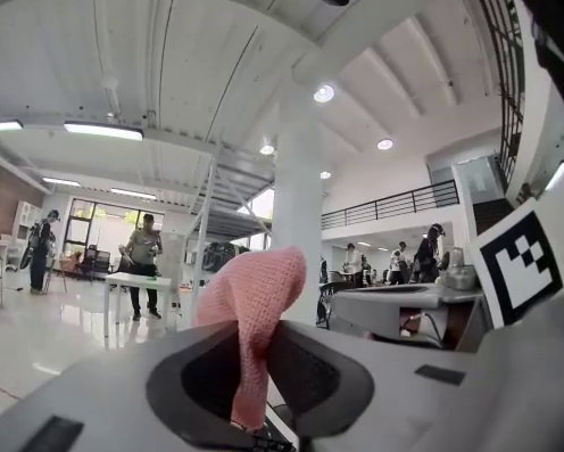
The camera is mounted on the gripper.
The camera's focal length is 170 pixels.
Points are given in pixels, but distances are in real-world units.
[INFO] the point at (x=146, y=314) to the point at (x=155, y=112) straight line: 3.19 m
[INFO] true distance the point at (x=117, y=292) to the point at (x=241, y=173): 2.41 m
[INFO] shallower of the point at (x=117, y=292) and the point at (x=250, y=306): the point at (x=250, y=306)
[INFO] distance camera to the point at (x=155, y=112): 1.63 m
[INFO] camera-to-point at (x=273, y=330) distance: 0.08 m
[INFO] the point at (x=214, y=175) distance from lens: 0.98 m
